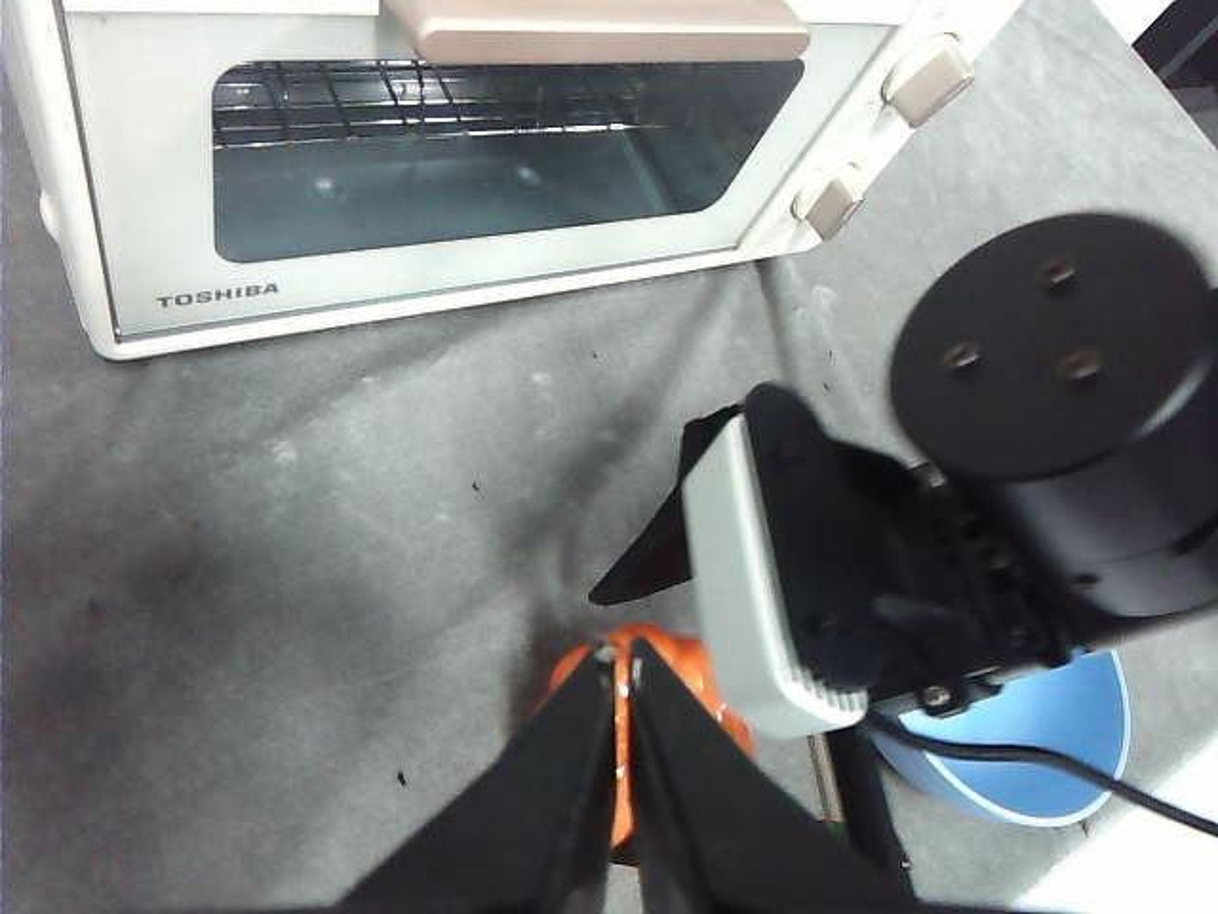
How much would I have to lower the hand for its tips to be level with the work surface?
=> 22.6 centimeters
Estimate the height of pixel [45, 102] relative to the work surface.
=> 14.7 centimeters
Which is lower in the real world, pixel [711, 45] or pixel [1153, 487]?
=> pixel [711, 45]
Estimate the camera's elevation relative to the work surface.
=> 33.9 centimeters
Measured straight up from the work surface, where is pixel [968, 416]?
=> 22.3 centimeters
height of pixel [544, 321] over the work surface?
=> 0.0 centimeters
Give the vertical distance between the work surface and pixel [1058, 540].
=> 21.8 centimeters
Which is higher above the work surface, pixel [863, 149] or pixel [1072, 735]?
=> pixel [863, 149]
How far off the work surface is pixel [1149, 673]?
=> 0.0 centimeters
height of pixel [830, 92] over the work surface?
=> 13.5 centimeters
